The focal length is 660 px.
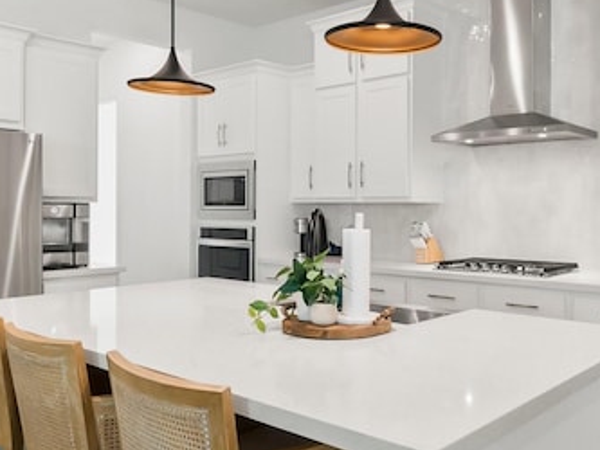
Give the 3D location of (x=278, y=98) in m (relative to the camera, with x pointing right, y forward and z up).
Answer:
(-0.16, 5.10, 0.99)

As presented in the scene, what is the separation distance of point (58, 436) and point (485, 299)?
2.40m

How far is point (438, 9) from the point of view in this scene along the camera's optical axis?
166 inches

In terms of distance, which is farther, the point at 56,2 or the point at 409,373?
the point at 56,2

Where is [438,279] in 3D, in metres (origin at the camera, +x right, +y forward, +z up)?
(0.83, 3.85, -0.33)

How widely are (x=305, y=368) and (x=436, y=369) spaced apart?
1.06 ft

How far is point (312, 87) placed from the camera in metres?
4.94

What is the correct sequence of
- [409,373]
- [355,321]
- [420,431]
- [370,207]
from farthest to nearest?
[370,207] → [355,321] → [409,373] → [420,431]

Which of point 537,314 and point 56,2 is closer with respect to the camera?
point 537,314

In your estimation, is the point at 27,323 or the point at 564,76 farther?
the point at 564,76

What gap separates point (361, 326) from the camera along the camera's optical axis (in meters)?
1.99

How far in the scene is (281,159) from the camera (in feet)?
16.8

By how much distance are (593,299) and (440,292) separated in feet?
3.06

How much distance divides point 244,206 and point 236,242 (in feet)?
0.95

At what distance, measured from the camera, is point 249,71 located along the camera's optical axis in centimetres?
501

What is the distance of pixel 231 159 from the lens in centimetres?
522

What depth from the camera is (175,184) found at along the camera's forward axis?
589 cm

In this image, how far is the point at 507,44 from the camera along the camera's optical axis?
12.6 ft

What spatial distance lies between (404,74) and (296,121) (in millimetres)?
1156

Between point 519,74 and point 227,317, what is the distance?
246 centimetres

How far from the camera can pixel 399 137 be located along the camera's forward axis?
14.0 feet

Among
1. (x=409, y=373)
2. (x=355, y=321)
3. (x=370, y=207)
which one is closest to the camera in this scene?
(x=409, y=373)

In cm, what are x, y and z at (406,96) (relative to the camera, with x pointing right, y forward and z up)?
(70, 420, 84)
